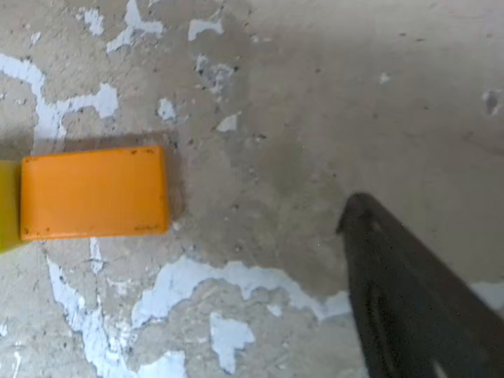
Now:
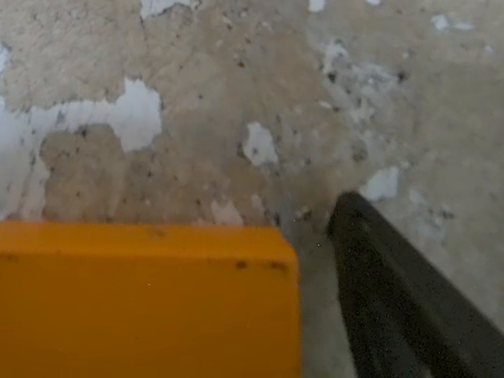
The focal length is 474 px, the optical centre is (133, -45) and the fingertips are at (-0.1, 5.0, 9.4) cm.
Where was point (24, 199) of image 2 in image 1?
[55, 145]
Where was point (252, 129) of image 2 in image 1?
[162, 101]
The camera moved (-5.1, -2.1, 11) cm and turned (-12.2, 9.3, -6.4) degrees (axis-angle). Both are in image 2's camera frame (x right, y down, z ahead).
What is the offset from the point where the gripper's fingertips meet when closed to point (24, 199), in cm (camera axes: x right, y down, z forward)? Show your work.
Same point in image 1: (55, 145)
Lens distortion: small
With the camera's turn undone = (55, 145) rotated by (12.2, -9.3, 6.4) degrees = (-35, 27)
Parallax in y = 27 − 199 = -172 px
Pixels from centre = 27 − (-45) = 72 px
Depth = (focal length × move down − pixels from centre × move ahead) / parallax = (474 × (-2.1) − 72 × 11) / (-172) = (-995.4 − 792) / (-172) = -1787.4 / (-172) = 10.4 cm
Right of the camera ≈ -2.4 cm
Down from the camera ≈ 5.0 cm
From the fingertips = (right, down, depth) − fingertips = (-2.4, 5.0, 10.4) − (-0.1, 5.0, 9.4) = (-2.3, 0.0, 1.0) cm
Would the fingertips close on that exact spot? maybe
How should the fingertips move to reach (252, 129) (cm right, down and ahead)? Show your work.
Same point in image 1: (162, 101)
Lens distortion: small
With the camera's turn undone = (162, 101) rotated by (12.2, -9.3, 6.4) degrees = (75, -6)
Parallax in x = 75 − 252 = -177 px
Pixels from centre = 75 − 133 = -58 px
Depth = (focal length × move right − pixels from centre × move ahead) / parallax = (474 × (-5.1) − (-58) × 11) / (-177) = (-2417.4 − (-638)) / (-177) = -1779.4 / (-177) = 10.1 cm
Right of the camera ≈ 2.5 cm
Down from the camera ≈ 3.5 cm
From the fingertips = (right, down, depth) − fingertips = (2.5, 3.5, 10.1) − (-0.1, 5.0, 9.4) = (2.6, -1.5, 0.7) cm
Would the fingertips close on that exact spot? maybe
